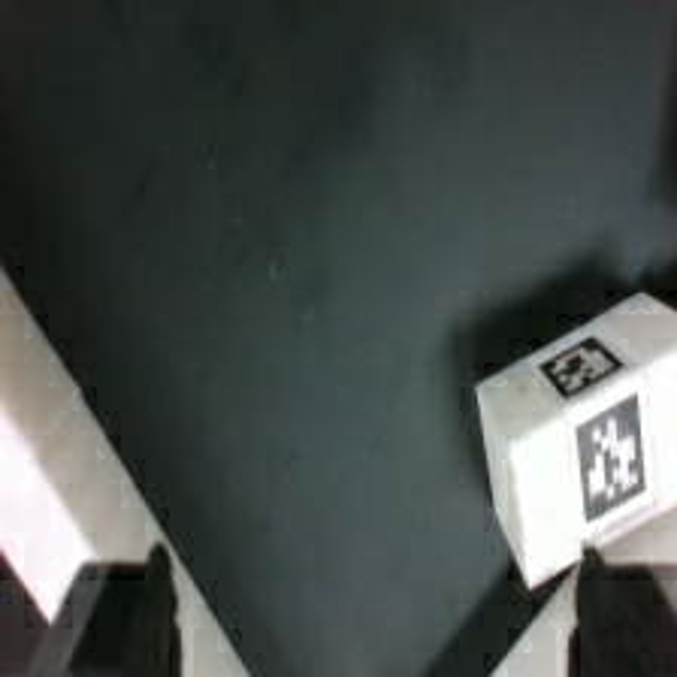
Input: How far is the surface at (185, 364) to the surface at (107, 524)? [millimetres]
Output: The distance is about 37 mm.
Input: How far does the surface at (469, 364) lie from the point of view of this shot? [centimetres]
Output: The depth is 17.0 cm.
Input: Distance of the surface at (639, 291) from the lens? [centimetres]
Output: That's 16.9 cm.
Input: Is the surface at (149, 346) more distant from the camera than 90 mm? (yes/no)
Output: Yes.
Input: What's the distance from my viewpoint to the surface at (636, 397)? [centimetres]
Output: Around 14.4 cm.
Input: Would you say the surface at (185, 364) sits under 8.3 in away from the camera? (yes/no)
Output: Yes.
